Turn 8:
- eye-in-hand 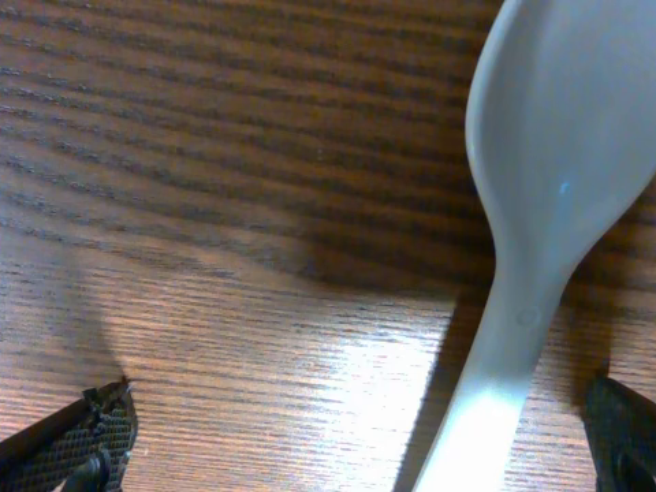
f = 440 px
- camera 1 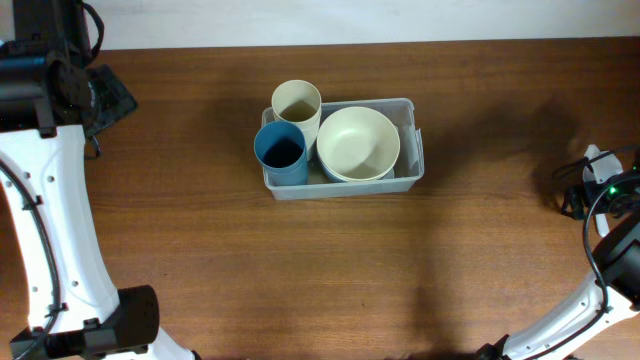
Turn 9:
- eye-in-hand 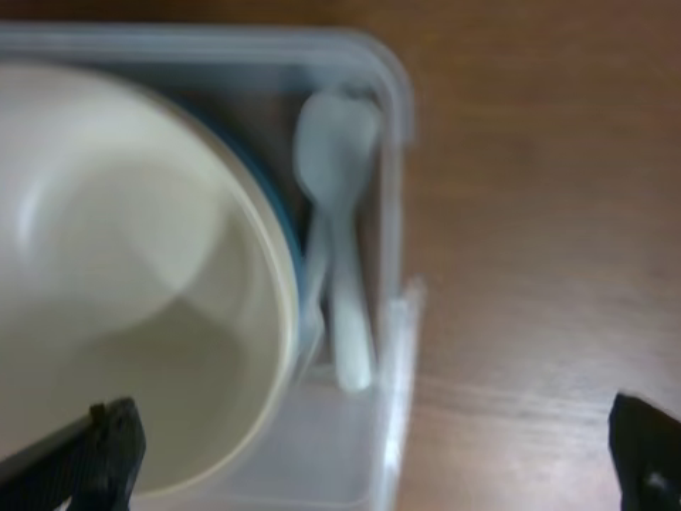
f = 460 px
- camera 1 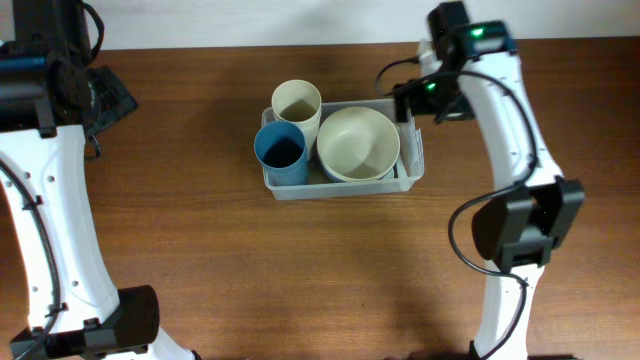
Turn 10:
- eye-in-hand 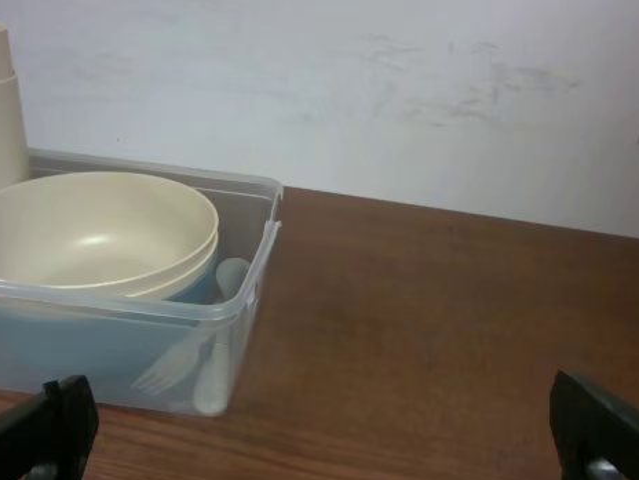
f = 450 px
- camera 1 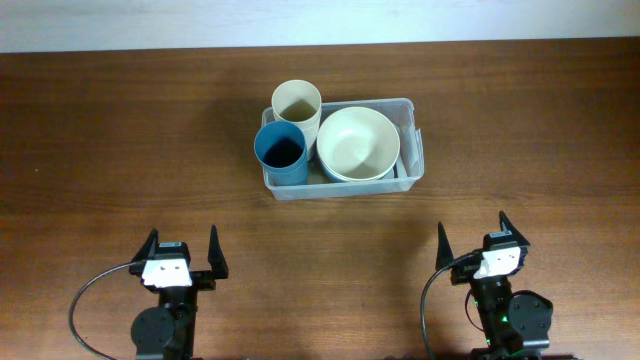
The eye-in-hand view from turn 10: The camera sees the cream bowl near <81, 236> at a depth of 37.4 cm.
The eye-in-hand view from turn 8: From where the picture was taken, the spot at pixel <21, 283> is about 8.9 cm away.
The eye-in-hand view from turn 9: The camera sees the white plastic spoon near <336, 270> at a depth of 25.3 cm.
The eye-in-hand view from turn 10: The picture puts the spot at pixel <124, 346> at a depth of 25.0 cm.
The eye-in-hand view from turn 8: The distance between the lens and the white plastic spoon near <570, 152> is 6.7 cm.
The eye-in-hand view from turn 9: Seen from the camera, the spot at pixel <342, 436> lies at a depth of 28.8 cm.
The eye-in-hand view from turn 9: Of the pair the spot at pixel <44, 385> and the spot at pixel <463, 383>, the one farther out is the spot at pixel <463, 383>.
